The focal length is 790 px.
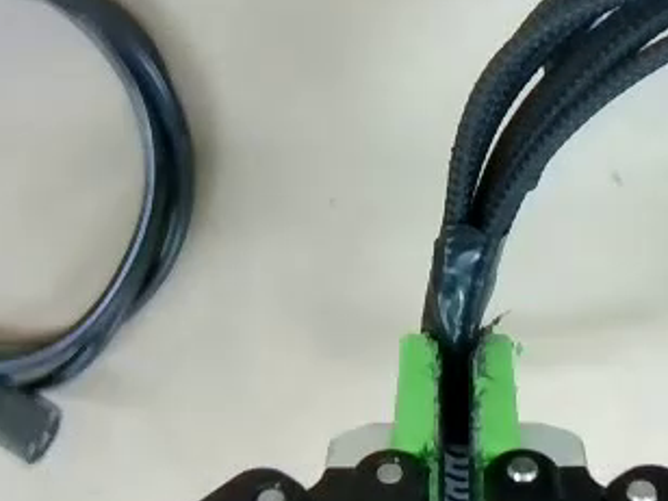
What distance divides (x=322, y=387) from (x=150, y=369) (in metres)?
0.061

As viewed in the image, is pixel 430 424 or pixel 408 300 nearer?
pixel 430 424

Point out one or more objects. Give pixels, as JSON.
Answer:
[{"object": "braided black cable", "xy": [643, 22]}]

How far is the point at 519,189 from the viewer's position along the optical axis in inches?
5.34

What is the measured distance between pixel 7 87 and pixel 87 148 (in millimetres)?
32

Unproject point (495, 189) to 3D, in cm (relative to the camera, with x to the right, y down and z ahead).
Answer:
(2.8, -1.1, 13.6)

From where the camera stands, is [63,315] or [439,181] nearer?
[439,181]

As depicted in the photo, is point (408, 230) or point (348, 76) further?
point (408, 230)

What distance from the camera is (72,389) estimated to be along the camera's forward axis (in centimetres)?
27.8

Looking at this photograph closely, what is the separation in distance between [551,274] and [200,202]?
0.115 metres

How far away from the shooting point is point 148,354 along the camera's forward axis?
0.269 m

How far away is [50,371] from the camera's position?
0.841ft

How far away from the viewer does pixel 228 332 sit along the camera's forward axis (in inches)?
10.37

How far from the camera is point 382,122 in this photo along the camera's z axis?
22.6 cm

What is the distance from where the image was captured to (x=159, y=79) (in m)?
0.212

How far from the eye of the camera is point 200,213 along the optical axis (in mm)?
242

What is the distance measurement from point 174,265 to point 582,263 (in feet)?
0.435

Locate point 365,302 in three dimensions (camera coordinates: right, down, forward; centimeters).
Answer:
(1.0, 1.7, 25.6)
